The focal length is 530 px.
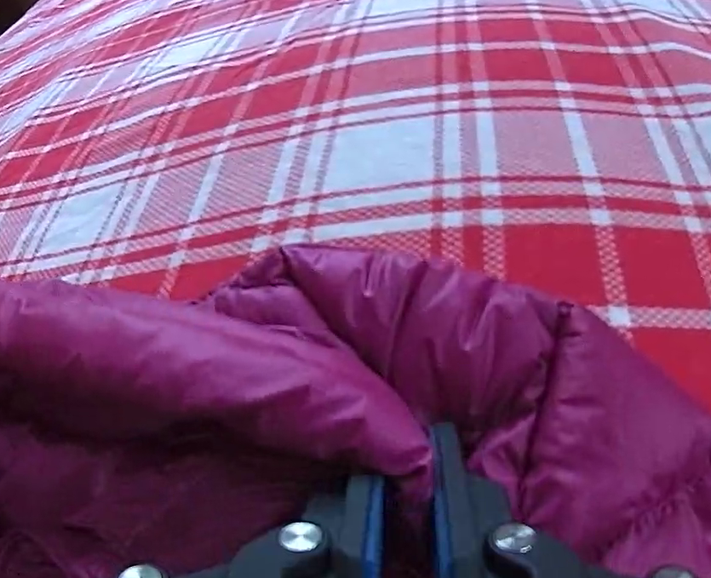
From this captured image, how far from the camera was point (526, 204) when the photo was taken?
17.0 centimetres

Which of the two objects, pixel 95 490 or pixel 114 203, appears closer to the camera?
pixel 95 490

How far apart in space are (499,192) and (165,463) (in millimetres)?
136

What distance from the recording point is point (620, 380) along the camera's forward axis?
0.350 ft

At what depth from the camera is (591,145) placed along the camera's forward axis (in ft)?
0.595

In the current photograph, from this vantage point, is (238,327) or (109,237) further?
(109,237)

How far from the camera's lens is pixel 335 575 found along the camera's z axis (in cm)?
7.4

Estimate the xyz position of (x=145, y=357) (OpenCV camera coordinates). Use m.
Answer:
(-0.047, 0.015, 0.109)

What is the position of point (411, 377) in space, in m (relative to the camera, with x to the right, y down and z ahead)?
(0.013, 0.021, 0.124)

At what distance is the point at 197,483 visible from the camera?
0.117 m

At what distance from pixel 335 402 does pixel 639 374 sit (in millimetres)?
69

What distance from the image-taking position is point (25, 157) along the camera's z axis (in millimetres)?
297

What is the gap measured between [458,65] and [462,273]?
0.478 ft

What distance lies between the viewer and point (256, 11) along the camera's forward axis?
34.2 centimetres

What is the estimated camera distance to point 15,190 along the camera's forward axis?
0.274 metres

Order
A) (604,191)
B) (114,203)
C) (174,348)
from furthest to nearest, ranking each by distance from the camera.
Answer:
1. (114,203)
2. (604,191)
3. (174,348)

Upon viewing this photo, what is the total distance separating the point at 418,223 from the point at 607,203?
66 millimetres

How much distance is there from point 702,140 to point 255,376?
7.50 inches

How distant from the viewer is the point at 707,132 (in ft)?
0.572

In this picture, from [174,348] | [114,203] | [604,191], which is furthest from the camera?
[114,203]

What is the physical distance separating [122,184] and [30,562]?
17.7cm

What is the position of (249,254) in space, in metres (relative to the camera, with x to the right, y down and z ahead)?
(-0.038, -0.012, 0.185)
